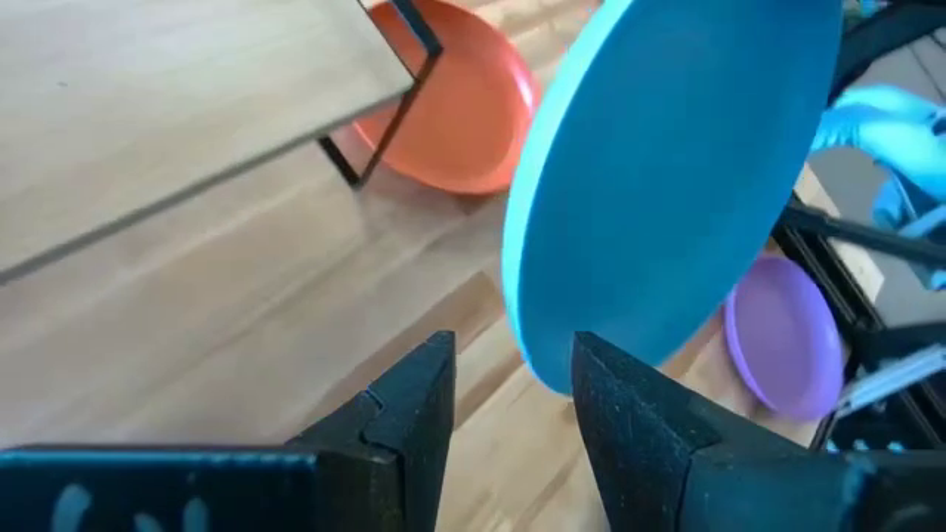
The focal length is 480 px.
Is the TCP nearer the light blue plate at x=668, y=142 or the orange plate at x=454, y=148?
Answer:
light blue plate
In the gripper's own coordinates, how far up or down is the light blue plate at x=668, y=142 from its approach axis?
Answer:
3.8 cm up
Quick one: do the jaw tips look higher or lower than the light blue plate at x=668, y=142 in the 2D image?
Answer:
lower
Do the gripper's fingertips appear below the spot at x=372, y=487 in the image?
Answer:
no
